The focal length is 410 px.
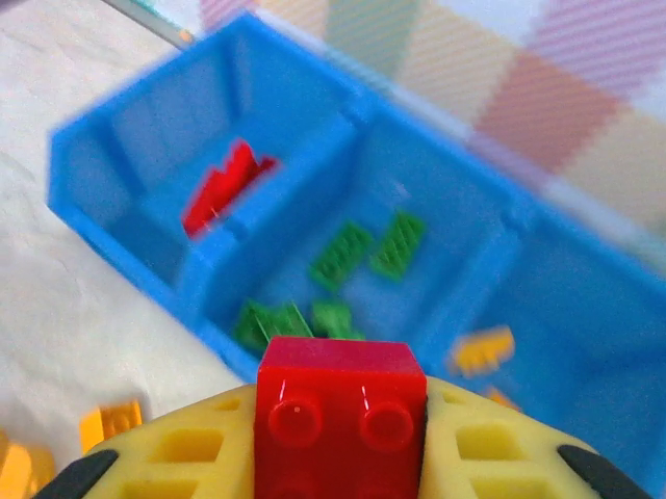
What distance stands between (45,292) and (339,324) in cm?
25.8

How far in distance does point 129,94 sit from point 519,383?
0.409 meters

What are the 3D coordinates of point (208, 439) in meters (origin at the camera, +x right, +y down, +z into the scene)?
(-0.021, 0.033, 0.070)

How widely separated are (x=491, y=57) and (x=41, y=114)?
1.488ft

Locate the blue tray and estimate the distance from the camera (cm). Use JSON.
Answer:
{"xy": [125, 224], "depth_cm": 38.6}

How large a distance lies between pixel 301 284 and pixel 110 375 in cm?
17.5

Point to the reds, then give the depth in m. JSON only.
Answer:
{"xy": [224, 188], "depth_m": 0.357}

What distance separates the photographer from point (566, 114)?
329 mm

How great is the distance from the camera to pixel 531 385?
36.3cm

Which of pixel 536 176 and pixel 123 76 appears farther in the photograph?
pixel 123 76

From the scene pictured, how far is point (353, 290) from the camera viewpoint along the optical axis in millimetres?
380

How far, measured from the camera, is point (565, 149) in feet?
1.148

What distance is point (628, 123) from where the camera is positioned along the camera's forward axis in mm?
307

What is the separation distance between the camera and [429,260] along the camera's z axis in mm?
402

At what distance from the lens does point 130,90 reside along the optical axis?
1.050 feet

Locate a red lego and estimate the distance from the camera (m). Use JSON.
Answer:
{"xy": [341, 399], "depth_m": 0.073}

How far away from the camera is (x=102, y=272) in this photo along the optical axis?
367 millimetres

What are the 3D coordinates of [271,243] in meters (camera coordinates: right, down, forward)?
(-0.046, -0.006, 0.330)

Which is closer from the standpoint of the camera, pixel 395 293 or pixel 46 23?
pixel 395 293

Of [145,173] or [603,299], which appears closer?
[603,299]
